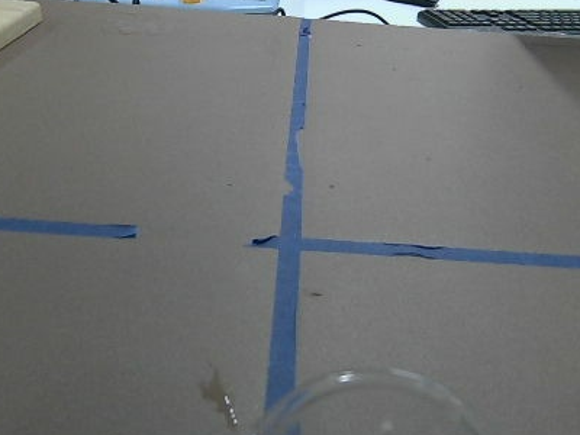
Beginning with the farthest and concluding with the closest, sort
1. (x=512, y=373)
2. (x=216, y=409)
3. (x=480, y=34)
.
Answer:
1. (x=480, y=34)
2. (x=512, y=373)
3. (x=216, y=409)

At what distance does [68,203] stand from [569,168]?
289 mm

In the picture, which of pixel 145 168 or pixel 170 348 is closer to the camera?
pixel 170 348

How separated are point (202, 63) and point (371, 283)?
296 mm

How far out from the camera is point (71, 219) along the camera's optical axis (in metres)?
0.322

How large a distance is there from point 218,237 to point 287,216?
0.128ft

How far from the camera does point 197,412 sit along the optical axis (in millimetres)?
227

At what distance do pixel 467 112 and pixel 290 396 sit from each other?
30.2 centimetres

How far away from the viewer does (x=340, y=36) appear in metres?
0.609

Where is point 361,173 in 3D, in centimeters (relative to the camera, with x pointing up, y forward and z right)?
(2.5, 38.0, 4.1)

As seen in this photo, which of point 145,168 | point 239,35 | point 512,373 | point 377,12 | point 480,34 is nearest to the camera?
point 512,373

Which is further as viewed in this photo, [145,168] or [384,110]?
[384,110]

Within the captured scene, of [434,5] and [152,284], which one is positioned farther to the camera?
[434,5]

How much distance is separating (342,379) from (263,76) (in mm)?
317

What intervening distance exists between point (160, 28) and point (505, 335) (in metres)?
0.442

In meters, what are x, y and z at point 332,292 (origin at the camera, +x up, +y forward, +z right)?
(-0.032, 0.286, 0.018)

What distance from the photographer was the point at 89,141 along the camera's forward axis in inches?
15.50

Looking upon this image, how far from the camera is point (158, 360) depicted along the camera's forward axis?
24.6cm

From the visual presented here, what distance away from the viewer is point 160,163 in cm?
37.7

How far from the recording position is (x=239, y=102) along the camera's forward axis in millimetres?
460

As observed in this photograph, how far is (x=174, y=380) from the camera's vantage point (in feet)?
0.783

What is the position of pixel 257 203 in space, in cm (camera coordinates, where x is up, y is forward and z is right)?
(0.7, 34.5, -1.7)

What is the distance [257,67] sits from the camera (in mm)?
523
